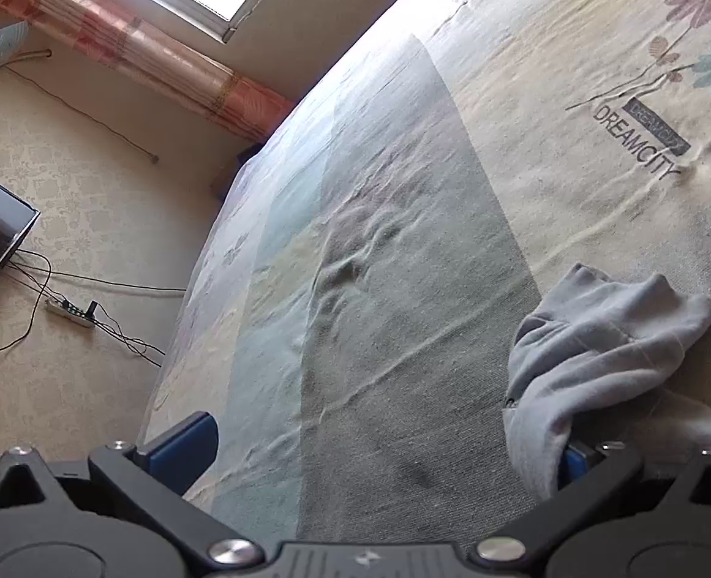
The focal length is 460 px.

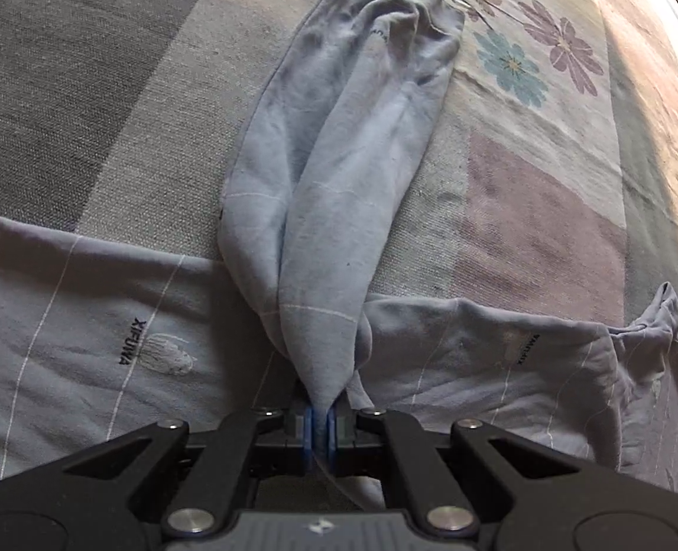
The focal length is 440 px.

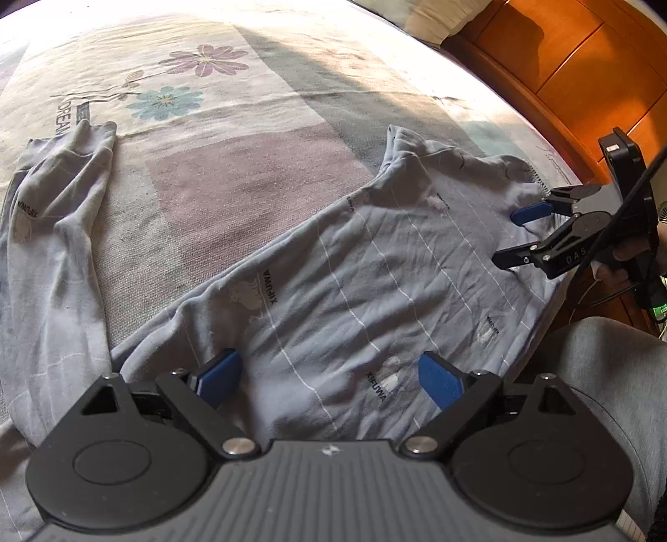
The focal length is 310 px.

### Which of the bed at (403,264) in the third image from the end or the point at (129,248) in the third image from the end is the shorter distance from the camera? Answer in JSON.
{"answer": "bed at (403,264) in the third image from the end"}

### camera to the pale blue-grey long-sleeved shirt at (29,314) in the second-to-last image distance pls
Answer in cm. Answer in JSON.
{"answer_cm": 14}

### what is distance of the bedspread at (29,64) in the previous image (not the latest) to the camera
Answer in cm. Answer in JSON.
{"answer_cm": 15}

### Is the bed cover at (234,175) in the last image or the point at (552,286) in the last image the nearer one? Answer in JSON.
{"answer": "bed cover at (234,175) in the last image"}

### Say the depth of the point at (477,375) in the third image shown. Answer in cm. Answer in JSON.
{"answer_cm": 10}

